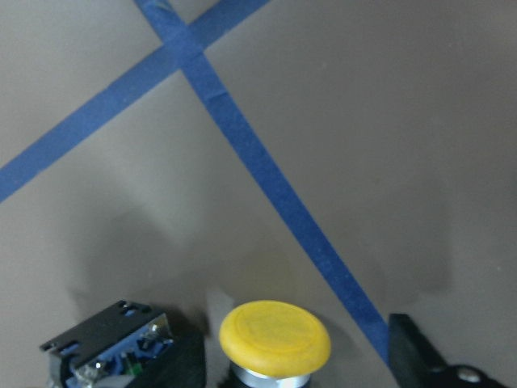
[request] How far are the fingers' ends from the yellow-capped button? Report lengths in centimetres. Return JSON.
[reply] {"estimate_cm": 3.5}
